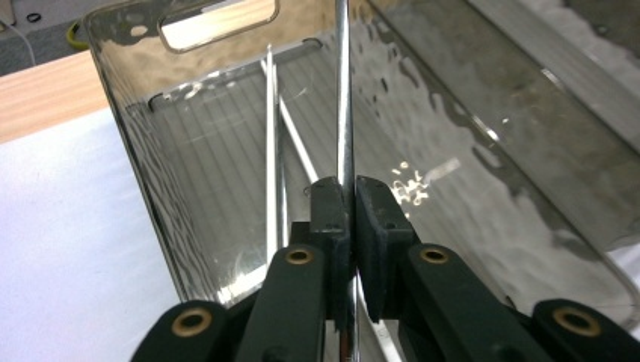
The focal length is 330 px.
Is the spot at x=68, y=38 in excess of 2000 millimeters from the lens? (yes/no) No.
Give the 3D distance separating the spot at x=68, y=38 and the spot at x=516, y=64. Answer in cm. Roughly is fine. About 138 centimeters.
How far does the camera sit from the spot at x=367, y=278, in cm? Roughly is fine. About 8 centimeters.
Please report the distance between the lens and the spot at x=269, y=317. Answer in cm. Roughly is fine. About 5 centimeters.
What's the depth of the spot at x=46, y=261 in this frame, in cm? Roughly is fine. About 19 centimeters.
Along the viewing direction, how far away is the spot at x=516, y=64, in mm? About 186 millimeters.
